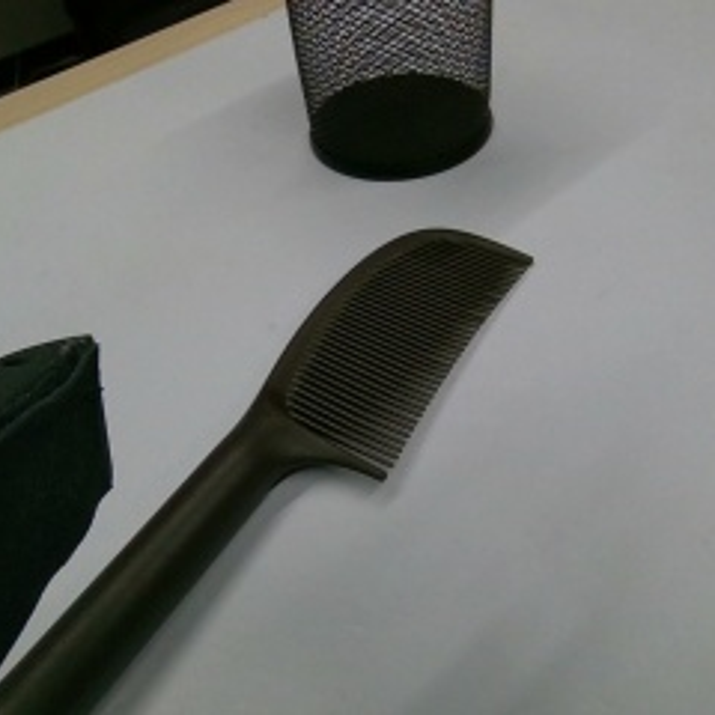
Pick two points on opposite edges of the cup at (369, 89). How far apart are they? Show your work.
Physical size ≈ 7.6 cm
Endpoints: (305, 89), (490, 89)
Size in the image = 490 - 305 = 185 px
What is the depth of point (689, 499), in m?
0.166
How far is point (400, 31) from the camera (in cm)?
22.8
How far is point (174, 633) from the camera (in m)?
0.157
